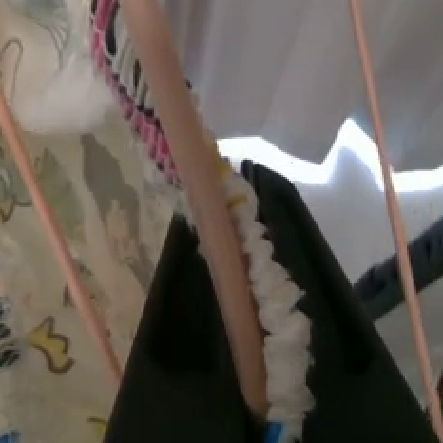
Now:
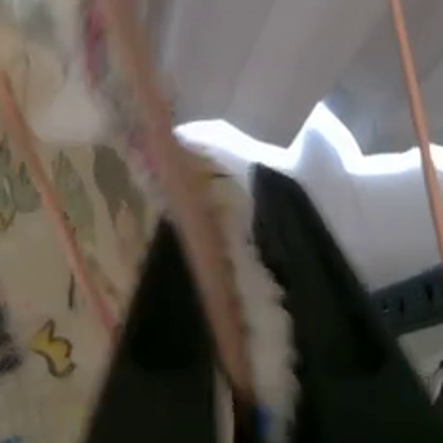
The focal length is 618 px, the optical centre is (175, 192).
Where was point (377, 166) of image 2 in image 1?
[409, 182]
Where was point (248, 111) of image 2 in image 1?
[282, 128]
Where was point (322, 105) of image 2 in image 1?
[351, 122]
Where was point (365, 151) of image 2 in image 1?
[397, 167]
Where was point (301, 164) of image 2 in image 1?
[334, 179]
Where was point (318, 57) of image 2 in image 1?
[344, 73]
